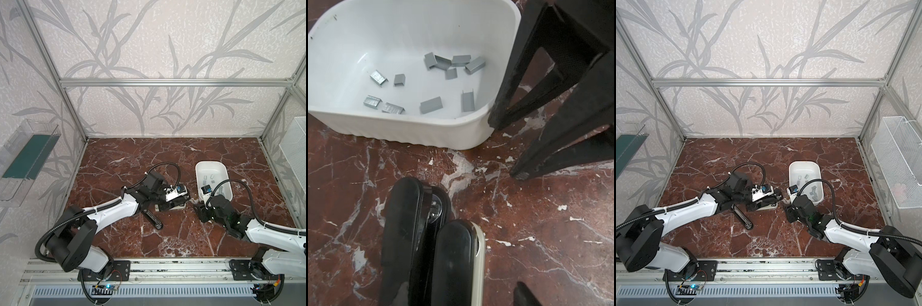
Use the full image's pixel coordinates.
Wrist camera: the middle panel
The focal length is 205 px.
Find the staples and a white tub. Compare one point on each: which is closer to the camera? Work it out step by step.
Staples: at (431, 105), depth: about 25.4 cm
White tub: at (390, 137), depth: about 23.0 cm
Depths: 23.0 < 25.4
Closer: white tub
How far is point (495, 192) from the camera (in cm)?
21.0
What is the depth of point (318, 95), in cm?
26.0
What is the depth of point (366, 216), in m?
0.223
